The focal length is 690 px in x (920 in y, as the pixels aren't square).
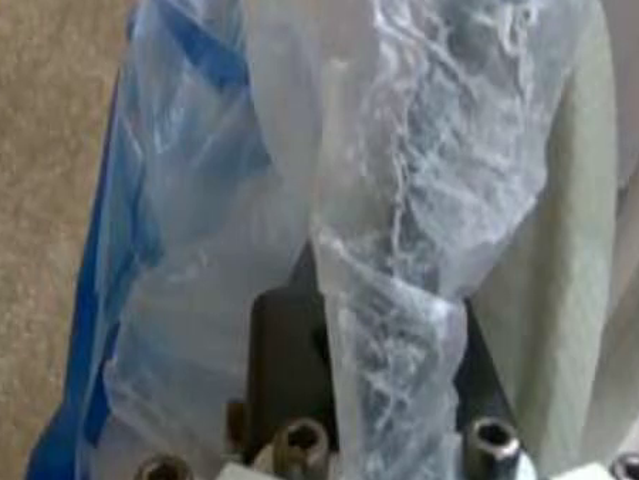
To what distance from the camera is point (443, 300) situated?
0.107 metres

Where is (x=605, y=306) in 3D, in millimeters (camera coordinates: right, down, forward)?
(60, 11, 149)

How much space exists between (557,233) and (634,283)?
0.086 ft

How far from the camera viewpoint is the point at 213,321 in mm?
170

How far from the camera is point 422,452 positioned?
0.103 metres

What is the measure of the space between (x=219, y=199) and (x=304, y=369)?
0.064 meters

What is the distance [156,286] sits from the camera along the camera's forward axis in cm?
18.3

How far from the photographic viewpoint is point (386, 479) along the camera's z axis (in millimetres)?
101

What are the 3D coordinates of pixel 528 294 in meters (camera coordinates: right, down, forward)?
(0.043, 0.009, 0.145)

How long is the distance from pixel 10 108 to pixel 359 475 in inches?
17.60

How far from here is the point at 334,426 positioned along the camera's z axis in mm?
110

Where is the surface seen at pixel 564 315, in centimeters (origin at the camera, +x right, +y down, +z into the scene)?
(5.0, 1.2, 14.5)

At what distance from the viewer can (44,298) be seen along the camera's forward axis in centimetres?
42.2

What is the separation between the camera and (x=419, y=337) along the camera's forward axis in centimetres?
10.4

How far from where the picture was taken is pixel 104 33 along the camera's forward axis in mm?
540
